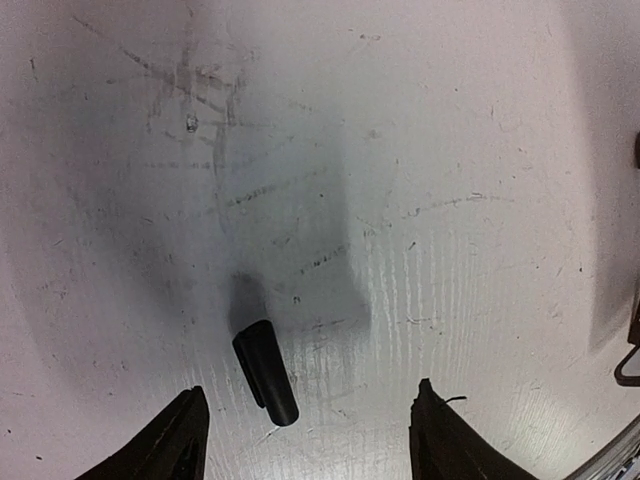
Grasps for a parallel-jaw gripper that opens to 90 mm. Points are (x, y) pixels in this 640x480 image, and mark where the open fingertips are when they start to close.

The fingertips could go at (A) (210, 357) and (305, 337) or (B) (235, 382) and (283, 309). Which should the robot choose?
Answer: A

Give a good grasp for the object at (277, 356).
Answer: [[238, 268], [292, 445]]

